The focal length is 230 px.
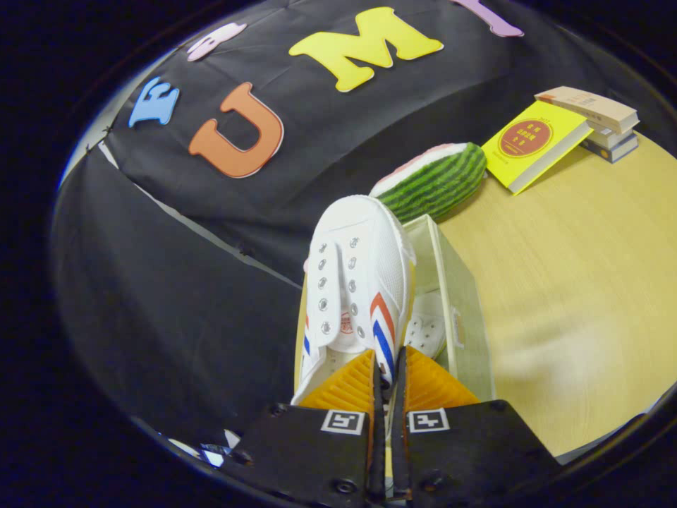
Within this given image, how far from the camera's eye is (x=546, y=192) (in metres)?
0.286

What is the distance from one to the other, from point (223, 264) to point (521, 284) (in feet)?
3.154

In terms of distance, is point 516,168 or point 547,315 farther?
point 516,168

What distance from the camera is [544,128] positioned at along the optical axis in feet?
0.778

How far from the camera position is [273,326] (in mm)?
885

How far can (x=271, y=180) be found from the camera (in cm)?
69.9

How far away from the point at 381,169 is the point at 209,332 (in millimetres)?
852

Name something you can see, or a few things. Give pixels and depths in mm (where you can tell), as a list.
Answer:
- watermelon slice (436, 180): 366 mm
- box (465, 317)
- white shoe (358, 282)
- yellow book (534, 144): 266 mm
- desk (598, 282)

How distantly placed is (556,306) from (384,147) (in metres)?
0.606

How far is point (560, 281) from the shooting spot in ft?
0.661

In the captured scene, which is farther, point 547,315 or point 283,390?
point 283,390

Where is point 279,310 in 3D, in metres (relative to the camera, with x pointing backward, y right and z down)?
(-0.951, -0.268, 0.276)

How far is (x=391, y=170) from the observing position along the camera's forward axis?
2.063ft

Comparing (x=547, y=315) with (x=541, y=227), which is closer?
(x=547, y=315)

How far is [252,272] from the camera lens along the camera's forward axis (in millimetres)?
947

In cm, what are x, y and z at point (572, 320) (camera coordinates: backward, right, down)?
(-15.7, 29.3, 10.2)

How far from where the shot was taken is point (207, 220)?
0.855 m

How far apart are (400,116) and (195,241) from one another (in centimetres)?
88.1
